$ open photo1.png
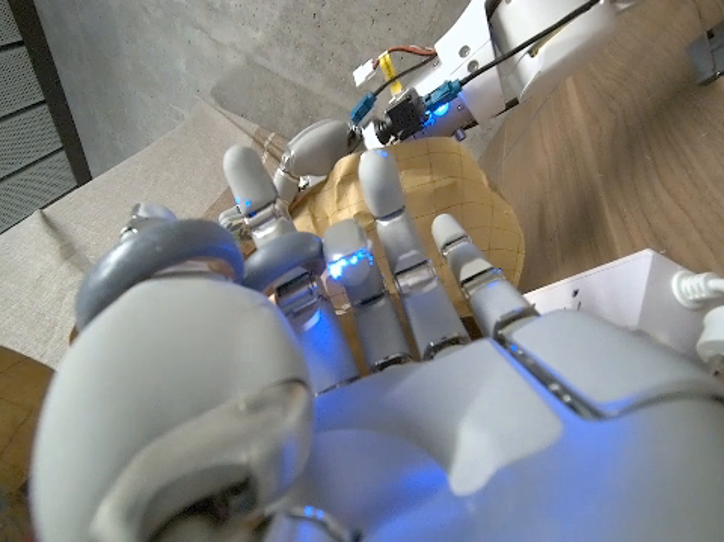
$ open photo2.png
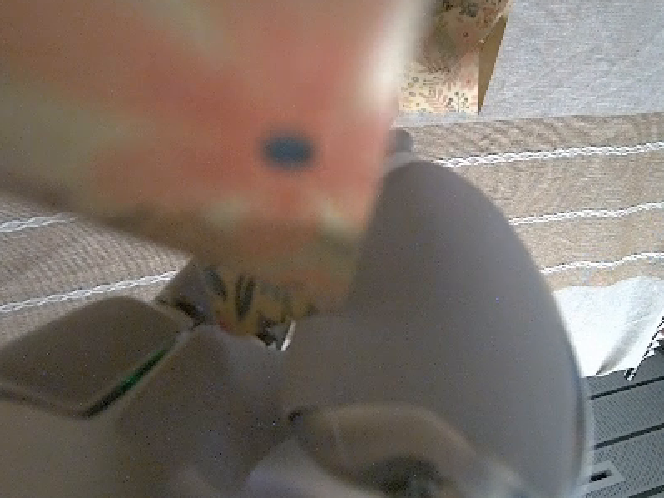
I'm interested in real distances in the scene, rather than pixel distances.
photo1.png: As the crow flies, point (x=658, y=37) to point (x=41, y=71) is 70.0 in.
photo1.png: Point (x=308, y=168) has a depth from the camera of 12.1 in.
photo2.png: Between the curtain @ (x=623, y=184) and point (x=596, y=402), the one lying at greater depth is point (x=596, y=402).
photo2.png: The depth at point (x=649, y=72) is 21.5 in.
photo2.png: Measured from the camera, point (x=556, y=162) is 23.2 in away.
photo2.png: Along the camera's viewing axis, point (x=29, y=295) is 21.8 in out.
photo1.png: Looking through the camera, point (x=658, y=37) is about 15.1 in away.
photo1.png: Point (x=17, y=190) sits 51.8 in from the camera.
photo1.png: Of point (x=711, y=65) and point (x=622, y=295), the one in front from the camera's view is point (x=622, y=295).
